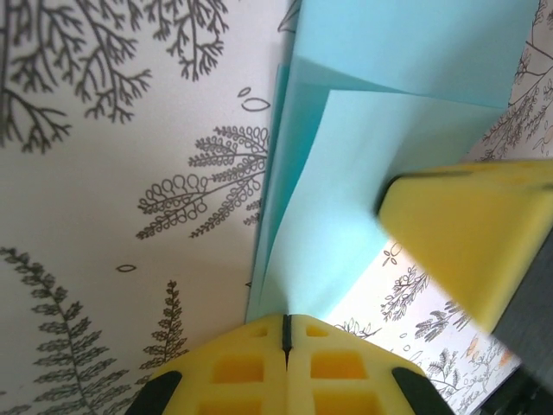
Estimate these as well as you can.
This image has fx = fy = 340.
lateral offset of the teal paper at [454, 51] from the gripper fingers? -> right by 4.7 centimeters
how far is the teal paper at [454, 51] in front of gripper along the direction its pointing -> 3.3 centimeters
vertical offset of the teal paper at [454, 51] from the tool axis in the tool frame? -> up by 7.1 centimeters
